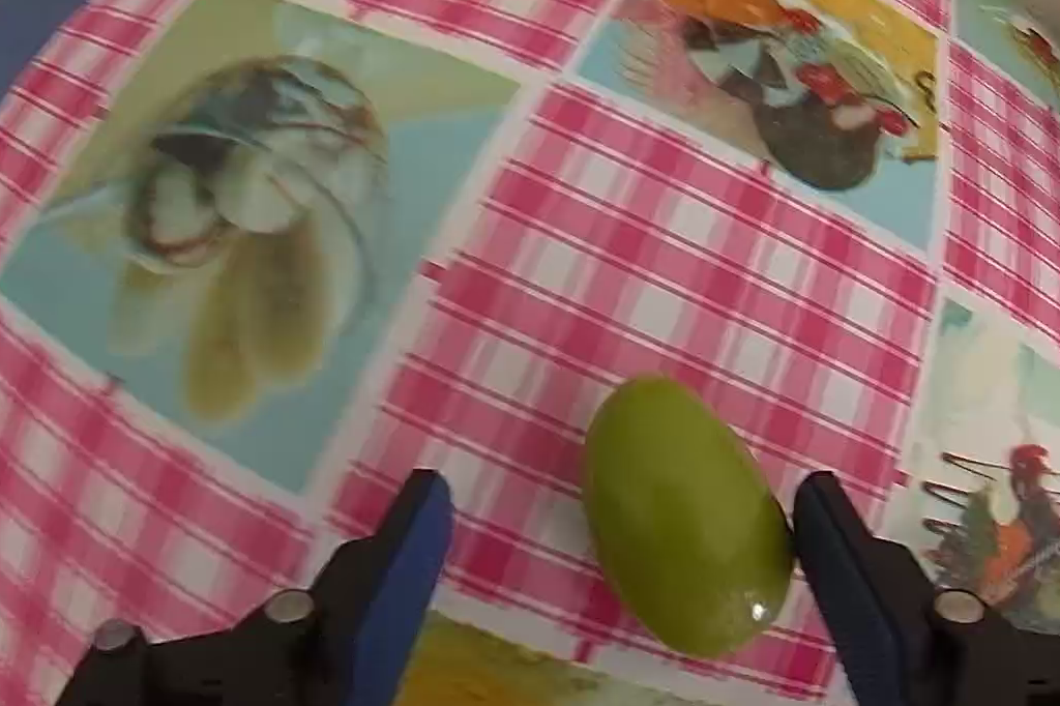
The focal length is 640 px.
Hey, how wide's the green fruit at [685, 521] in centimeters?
3.4 centimeters
